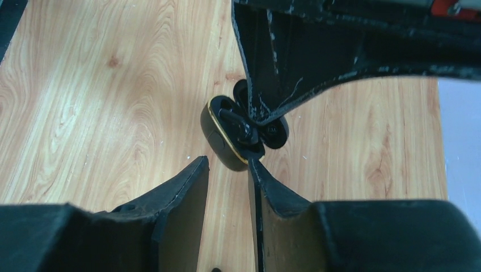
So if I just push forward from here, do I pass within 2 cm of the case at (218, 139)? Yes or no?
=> Yes
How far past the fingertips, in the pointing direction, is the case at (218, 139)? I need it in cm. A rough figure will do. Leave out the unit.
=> 2
